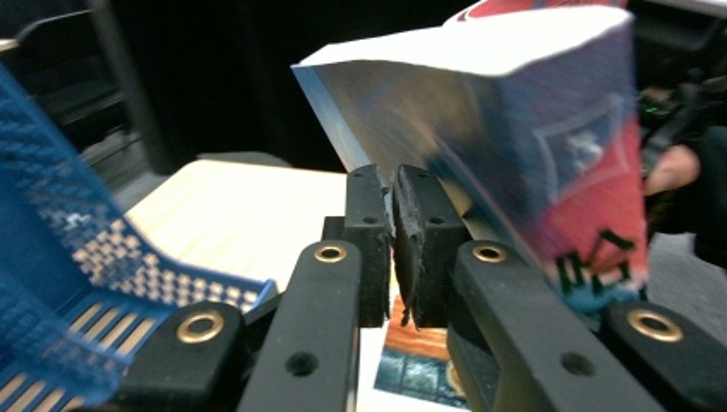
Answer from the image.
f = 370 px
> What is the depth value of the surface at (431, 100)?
Estimated at 99 mm.
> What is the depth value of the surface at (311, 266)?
Estimated at 70 mm.
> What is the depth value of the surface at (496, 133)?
Estimated at 80 mm.
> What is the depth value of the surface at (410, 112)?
Estimated at 114 mm.
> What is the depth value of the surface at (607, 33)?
Estimated at 67 mm.
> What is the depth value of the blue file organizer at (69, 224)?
Estimated at 335 mm.
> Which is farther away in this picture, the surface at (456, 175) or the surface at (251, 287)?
The surface at (251, 287) is further.
